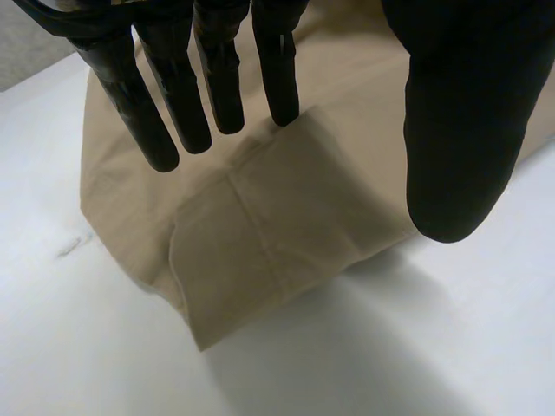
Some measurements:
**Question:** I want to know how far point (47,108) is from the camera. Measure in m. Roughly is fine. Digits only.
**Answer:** 0.52

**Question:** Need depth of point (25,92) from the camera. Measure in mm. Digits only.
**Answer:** 580

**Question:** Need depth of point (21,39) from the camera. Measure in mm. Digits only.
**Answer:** 594

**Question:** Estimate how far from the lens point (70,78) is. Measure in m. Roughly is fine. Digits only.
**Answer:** 0.57

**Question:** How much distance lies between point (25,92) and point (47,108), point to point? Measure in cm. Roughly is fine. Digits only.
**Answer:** 11

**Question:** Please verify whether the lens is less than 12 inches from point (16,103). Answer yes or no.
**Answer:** no

